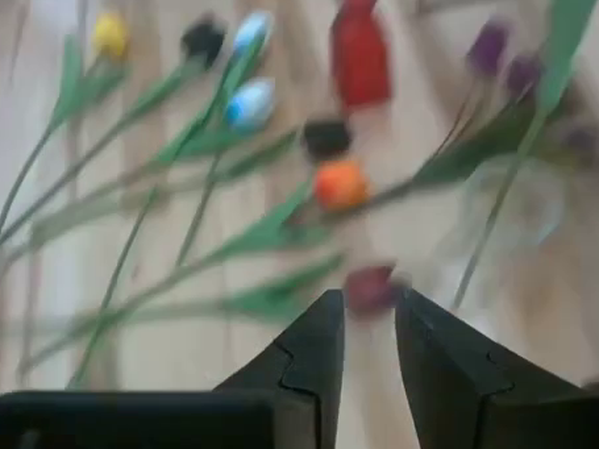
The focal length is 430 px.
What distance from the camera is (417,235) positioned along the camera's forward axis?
14.01 inches

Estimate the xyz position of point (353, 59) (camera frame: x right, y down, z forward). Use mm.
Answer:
(48, -143, 371)

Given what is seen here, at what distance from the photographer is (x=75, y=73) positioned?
49.1 cm

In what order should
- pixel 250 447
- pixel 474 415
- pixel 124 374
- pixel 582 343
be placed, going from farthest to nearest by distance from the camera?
pixel 124 374 > pixel 582 343 > pixel 474 415 > pixel 250 447

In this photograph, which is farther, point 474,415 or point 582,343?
point 582,343

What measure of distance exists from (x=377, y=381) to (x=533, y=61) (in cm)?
34.2

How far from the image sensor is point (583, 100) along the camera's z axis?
38.3 centimetres

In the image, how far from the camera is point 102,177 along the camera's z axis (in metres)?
0.429

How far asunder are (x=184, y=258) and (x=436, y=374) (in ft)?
1.076

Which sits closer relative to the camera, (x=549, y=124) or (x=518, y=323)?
(x=518, y=323)

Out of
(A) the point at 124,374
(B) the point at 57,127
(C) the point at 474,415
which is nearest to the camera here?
(C) the point at 474,415

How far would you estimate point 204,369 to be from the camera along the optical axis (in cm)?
33.9

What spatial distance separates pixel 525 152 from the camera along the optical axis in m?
0.362

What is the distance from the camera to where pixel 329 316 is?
0.087m

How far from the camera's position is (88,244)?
40.1 cm

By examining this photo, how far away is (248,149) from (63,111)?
0.212 meters

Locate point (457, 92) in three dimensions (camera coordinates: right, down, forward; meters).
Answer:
(0.154, -0.128, 0.407)

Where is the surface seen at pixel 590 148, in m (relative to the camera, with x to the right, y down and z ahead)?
(0.259, -0.068, 0.362)

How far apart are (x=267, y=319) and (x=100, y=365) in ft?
0.461

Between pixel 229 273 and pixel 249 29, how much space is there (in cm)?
24.8

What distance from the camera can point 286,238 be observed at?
364 mm

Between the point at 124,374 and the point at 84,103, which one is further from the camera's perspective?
the point at 84,103

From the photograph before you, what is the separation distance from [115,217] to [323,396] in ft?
1.272
